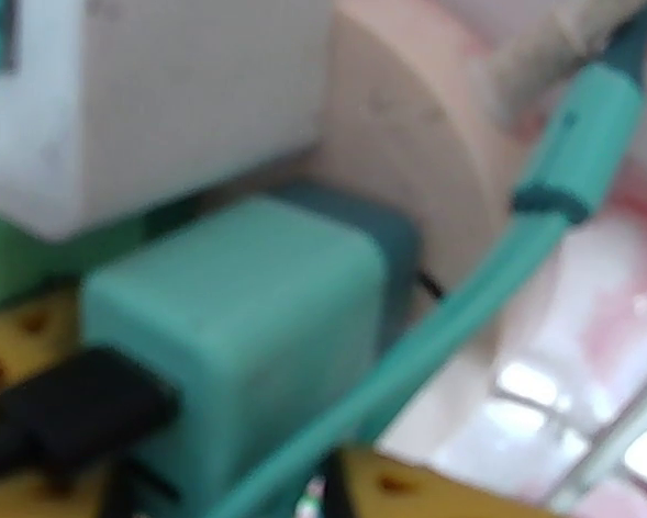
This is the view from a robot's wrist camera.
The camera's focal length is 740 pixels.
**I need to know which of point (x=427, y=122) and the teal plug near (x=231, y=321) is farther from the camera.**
Point (x=427, y=122)

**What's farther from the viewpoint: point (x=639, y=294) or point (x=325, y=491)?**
Point (x=639, y=294)

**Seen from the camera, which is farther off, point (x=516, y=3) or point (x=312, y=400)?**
Point (x=516, y=3)

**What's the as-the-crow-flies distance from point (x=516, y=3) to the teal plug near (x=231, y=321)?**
79 millimetres

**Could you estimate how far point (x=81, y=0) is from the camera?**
69 millimetres

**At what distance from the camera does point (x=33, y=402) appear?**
76 millimetres

